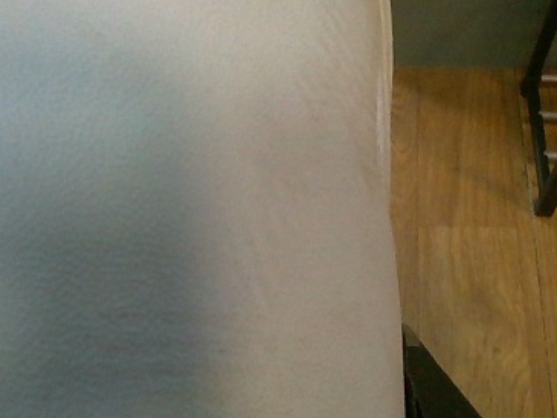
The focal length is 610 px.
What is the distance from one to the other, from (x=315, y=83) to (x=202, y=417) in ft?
0.13

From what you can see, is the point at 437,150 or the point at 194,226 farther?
the point at 437,150

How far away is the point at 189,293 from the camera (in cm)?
6.4

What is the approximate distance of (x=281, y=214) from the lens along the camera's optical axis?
0.07m

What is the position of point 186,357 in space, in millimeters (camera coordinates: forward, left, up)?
(63, 9, -15)

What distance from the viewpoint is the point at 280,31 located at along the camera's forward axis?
0.233 ft

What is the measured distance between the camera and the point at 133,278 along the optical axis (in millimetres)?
64

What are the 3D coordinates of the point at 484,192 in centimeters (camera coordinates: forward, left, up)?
(64.7, -22.3, 1.7)

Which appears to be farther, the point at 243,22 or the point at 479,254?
the point at 479,254

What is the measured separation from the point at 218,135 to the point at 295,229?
13 mm

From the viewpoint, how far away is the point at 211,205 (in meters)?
0.07

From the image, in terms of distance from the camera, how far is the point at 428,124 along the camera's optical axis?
0.70 meters

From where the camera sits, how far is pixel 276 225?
0.07 meters

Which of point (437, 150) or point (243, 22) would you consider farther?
point (437, 150)

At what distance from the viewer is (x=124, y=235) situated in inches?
2.53

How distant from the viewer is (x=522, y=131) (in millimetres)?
685

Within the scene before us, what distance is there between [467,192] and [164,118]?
622 mm

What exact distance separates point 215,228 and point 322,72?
23mm

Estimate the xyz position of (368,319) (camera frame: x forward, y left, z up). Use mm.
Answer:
(75, -11, -14)
